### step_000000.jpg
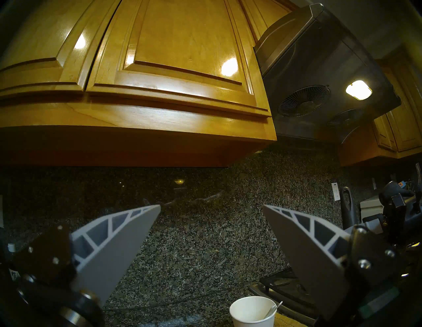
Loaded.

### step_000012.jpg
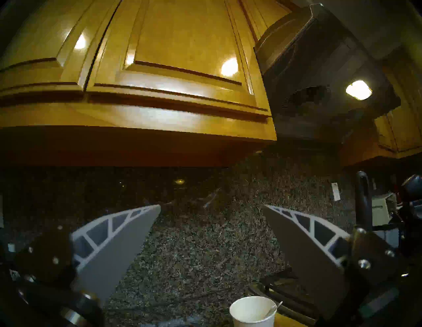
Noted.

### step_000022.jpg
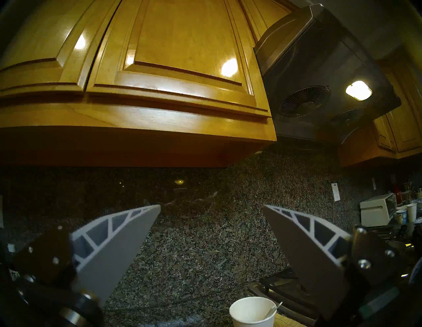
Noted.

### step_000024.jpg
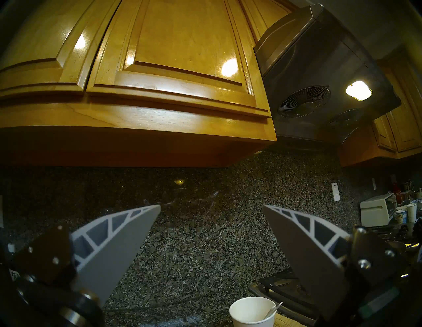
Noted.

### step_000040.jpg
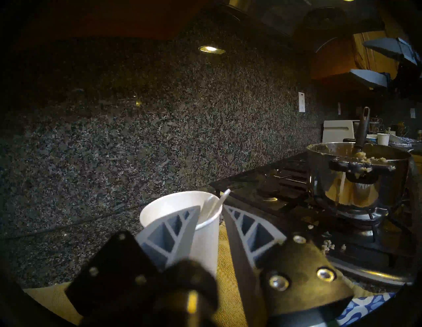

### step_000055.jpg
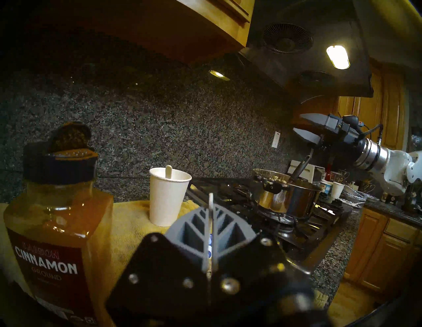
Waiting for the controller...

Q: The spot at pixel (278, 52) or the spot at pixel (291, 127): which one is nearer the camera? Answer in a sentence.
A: Weighing the spot at pixel (278, 52) against the spot at pixel (291, 127) for camera distance, the nearer is the spot at pixel (278, 52).
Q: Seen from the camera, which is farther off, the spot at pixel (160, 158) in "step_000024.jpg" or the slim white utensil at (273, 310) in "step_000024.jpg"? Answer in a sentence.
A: Checking the spot at pixel (160, 158) in "step_000024.jpg" against the slim white utensil at (273, 310) in "step_000024.jpg", the farther from the camera turns out to be the spot at pixel (160, 158) in "step_000024.jpg".
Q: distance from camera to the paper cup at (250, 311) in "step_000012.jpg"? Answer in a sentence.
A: The depth of the paper cup at (250, 311) in "step_000012.jpg" is 279 millimeters.
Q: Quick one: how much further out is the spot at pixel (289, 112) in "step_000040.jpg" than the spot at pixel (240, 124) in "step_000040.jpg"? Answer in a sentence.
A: The offset in depth of the spot at pixel (289, 112) in "step_000040.jpg" relative to the spot at pixel (240, 124) in "step_000040.jpg" is 190 millimeters.
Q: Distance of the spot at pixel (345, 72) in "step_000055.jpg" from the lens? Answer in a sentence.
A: The estimated depth of the spot at pixel (345, 72) in "step_000055.jpg" from the camera is 640 millimeters.
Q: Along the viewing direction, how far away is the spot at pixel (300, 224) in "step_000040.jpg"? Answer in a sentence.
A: The spot at pixel (300, 224) in "step_000040.jpg" is at a depth of 256 millimeters.
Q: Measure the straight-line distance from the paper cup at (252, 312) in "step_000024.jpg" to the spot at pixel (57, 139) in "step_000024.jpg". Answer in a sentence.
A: The Euclidean distance from the paper cup at (252, 312) in "step_000024.jpg" to the spot at pixel (57, 139) in "step_000024.jpg" measures 527 millimeters.
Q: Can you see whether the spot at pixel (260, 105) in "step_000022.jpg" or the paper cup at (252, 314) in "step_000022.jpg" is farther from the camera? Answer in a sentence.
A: Ranking the spot at pixel (260, 105) in "step_000022.jpg" and the paper cup at (252, 314) in "step_000022.jpg" by depth, the farther comes out as the spot at pixel (260, 105) in "step_000022.jpg".
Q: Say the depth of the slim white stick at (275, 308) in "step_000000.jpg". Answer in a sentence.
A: Looking through the camera, the slim white stick at (275, 308) in "step_000000.jpg" is about 243 millimeters away.
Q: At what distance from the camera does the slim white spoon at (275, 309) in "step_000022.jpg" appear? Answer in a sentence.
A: Looking through the camera, the slim white spoon at (275, 309) in "step_000022.jpg" is about 241 millimeters away.
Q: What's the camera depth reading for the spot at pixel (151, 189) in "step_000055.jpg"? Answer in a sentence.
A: Seen from the camera, the spot at pixel (151, 189) in "step_000055.jpg" lies at a depth of 307 millimeters.
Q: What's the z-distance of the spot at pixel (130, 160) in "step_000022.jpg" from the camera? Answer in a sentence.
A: The spot at pixel (130, 160) in "step_000022.jpg" appears at a camera distance of 485 millimeters.
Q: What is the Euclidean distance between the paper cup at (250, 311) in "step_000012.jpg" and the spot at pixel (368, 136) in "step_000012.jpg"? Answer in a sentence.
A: Measured point to point, the paper cup at (250, 311) in "step_000012.jpg" and the spot at pixel (368, 136) in "step_000012.jpg" are 1124 millimeters apart.
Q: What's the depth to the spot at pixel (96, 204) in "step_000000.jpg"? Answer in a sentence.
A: The distance between the lens and the spot at pixel (96, 204) in "step_000000.jpg" is 449 millimeters.
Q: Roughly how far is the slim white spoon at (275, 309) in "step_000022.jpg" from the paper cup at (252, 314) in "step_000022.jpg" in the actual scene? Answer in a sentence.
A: The actual distance between the slim white spoon at (275, 309) in "step_000022.jpg" and the paper cup at (252, 314) in "step_000022.jpg" is close to 66 millimeters.
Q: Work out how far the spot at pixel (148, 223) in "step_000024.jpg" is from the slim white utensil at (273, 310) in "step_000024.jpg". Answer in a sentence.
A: The distance of the spot at pixel (148, 223) in "step_000024.jpg" from the slim white utensil at (273, 310) in "step_000024.jpg" is about 311 millimeters.
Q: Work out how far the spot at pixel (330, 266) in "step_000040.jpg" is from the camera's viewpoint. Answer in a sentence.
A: In camera coordinates, the spot at pixel (330, 266) in "step_000040.jpg" has a depth of 54 millimeters.
